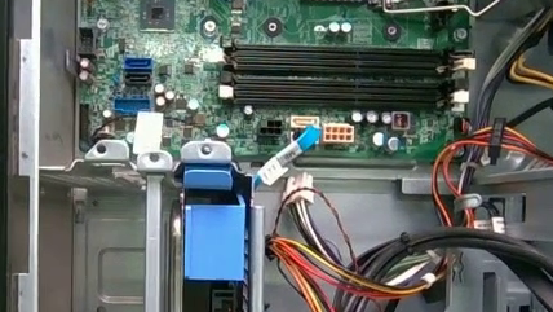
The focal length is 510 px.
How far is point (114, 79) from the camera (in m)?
0.313
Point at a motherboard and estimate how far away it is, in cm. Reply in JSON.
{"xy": [233, 18], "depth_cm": 31.6}
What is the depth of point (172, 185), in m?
0.188
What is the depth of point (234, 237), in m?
0.179
